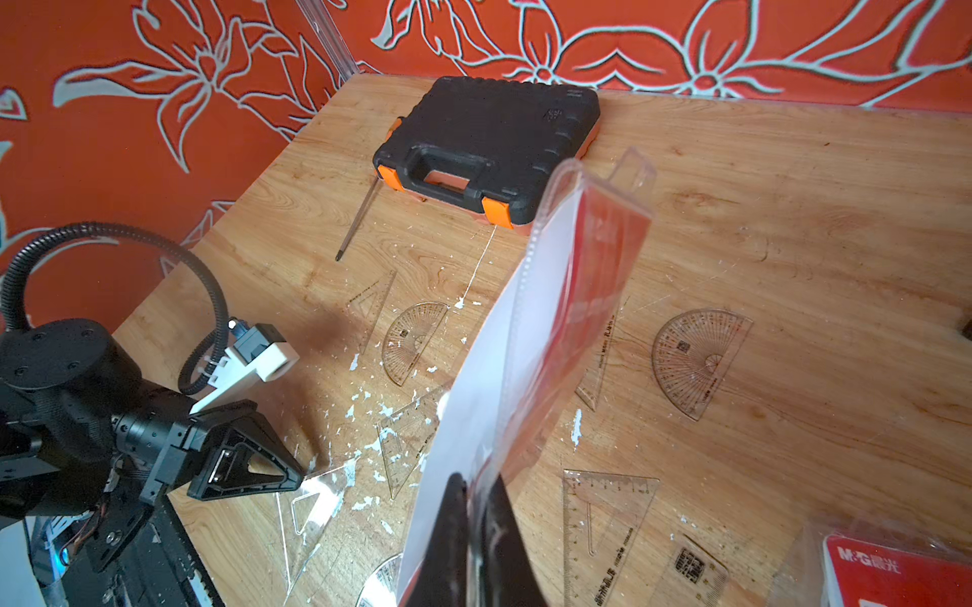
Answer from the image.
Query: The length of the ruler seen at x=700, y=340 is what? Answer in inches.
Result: 3.5 inches
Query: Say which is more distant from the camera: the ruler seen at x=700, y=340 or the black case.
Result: the black case
